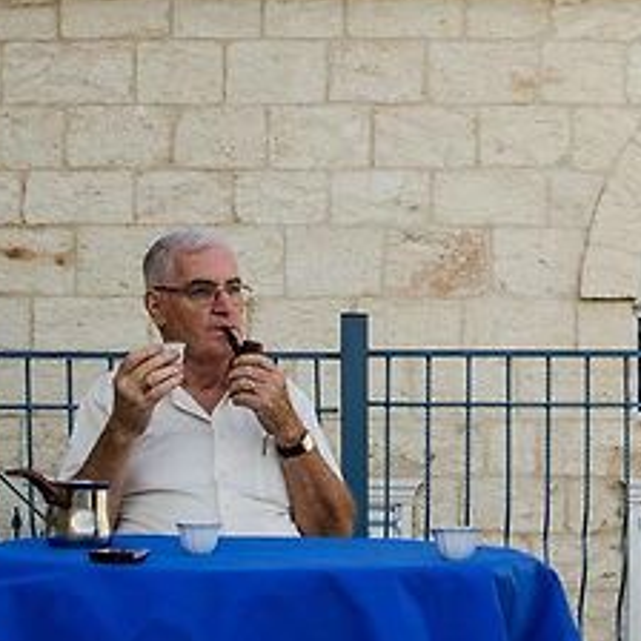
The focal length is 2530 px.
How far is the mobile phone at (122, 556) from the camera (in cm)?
510.2
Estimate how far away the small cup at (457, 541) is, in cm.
517.6
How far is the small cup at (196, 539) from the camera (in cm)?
521.9
